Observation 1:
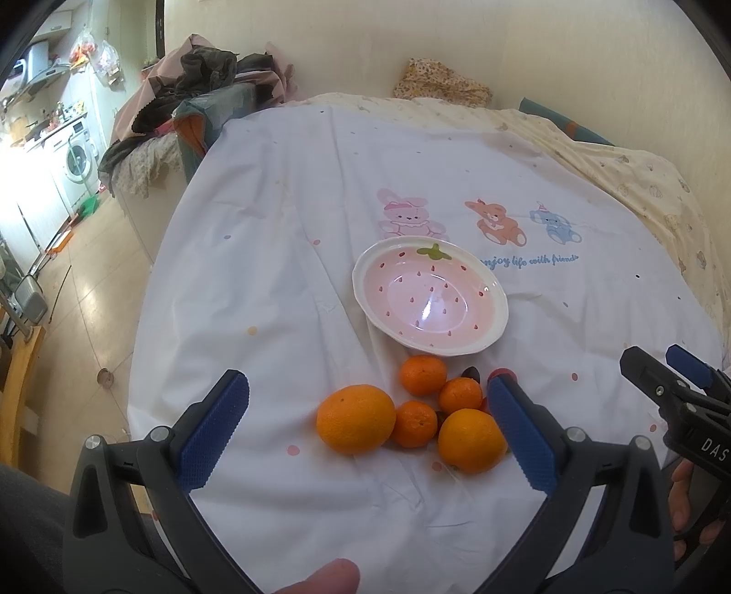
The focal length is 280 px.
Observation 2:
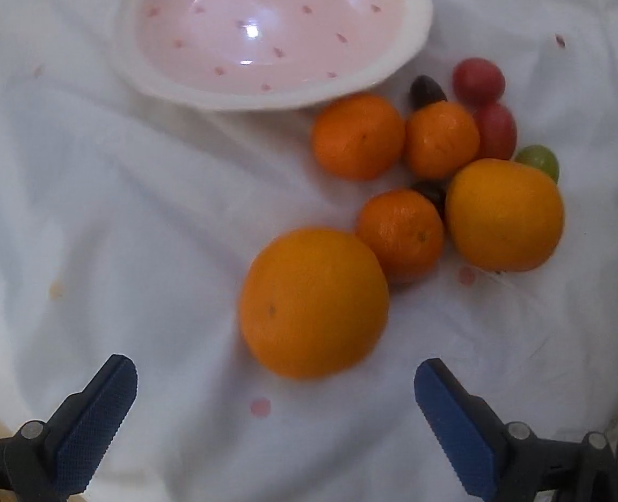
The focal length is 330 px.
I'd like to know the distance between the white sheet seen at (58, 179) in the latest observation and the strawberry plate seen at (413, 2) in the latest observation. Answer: Between the white sheet seen at (58, 179) in the latest observation and the strawberry plate seen at (413, 2) in the latest observation, the distance is 23.9 centimeters.
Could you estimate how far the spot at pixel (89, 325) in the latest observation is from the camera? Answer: From the lens, the spot at pixel (89, 325) in the latest observation is about 13.9 centimeters away.
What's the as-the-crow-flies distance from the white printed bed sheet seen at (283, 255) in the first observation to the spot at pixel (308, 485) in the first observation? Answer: A straight line from the white printed bed sheet seen at (283, 255) in the first observation to the spot at pixel (308, 485) in the first observation would be 26.8 centimeters long.
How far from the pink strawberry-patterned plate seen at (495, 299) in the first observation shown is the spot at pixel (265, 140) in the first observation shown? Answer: The real-world distance between the spot at pixel (265, 140) in the first observation shown and the pink strawberry-patterned plate seen at (495, 299) in the first observation shown is approximately 54.7 centimeters.
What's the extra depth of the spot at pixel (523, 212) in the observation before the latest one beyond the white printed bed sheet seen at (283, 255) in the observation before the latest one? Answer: Taking the white printed bed sheet seen at (283, 255) in the observation before the latest one as the reference, the spot at pixel (523, 212) in the observation before the latest one is farther away by 15.7 centimeters.
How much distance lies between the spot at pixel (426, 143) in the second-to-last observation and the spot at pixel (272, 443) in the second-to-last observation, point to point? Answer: The straight-line distance between the spot at pixel (426, 143) in the second-to-last observation and the spot at pixel (272, 443) in the second-to-last observation is 77.6 centimeters.
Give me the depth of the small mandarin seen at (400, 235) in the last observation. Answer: Relative to the camera, the small mandarin seen at (400, 235) in the last observation sits at a depth of 13.9 centimeters.
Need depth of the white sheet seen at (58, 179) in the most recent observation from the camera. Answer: The distance from the camera to the white sheet seen at (58, 179) in the most recent observation is 14.5 centimeters.
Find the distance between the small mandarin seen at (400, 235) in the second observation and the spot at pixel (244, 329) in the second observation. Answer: The spot at pixel (244, 329) in the second observation lies at a distance from the small mandarin seen at (400, 235) in the second observation of about 7.7 centimeters.
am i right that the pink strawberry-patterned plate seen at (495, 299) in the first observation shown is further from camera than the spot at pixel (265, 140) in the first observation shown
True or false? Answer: False
